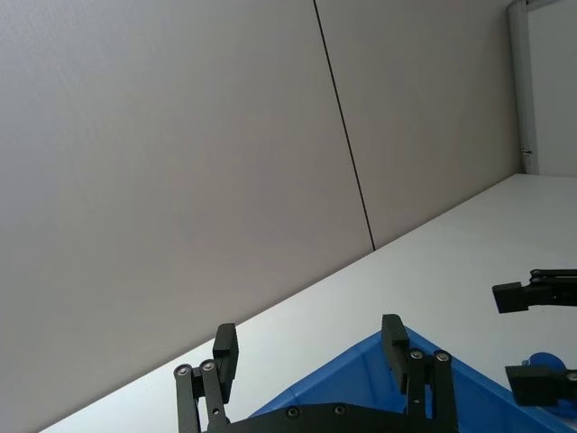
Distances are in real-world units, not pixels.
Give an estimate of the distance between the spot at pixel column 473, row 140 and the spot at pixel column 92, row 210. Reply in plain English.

That's roughly 70.2 cm.

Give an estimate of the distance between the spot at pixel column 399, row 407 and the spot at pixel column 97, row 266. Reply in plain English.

That's roughly 38.6 cm.

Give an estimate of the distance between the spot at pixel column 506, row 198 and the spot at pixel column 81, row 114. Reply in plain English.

That's roughly 73.9 cm.

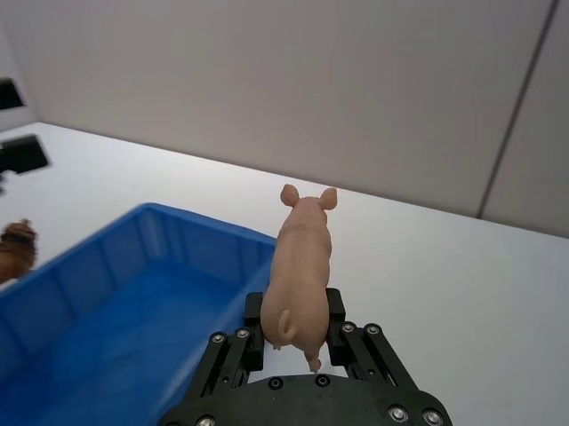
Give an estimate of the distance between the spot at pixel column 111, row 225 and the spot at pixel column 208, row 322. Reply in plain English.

That's roughly 13.6 cm.

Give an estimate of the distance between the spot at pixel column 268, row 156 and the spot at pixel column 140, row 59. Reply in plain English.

That's roughly 29.1 cm.

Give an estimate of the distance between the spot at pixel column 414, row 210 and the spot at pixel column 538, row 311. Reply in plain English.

That's roughly 19.5 cm.

